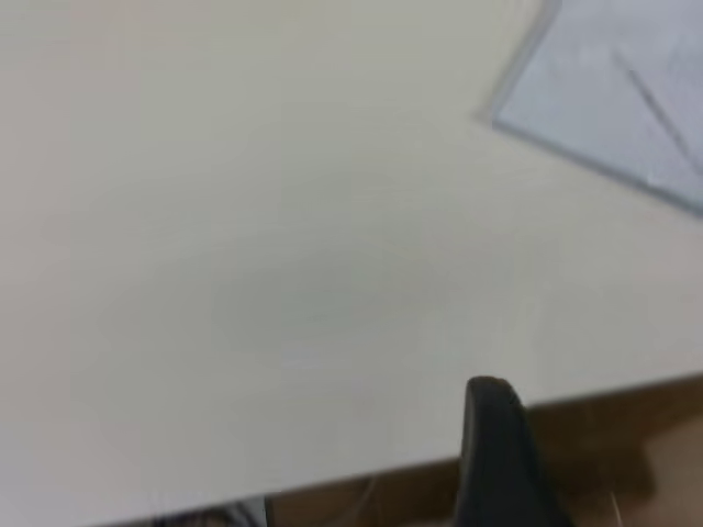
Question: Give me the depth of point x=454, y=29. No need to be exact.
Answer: about 59 centimeters

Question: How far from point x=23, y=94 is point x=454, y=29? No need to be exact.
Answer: about 37 centimeters

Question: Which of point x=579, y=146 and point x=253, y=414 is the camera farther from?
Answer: point x=579, y=146

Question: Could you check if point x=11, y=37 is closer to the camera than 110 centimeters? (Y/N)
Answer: Y

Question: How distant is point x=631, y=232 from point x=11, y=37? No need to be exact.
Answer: about 54 centimeters

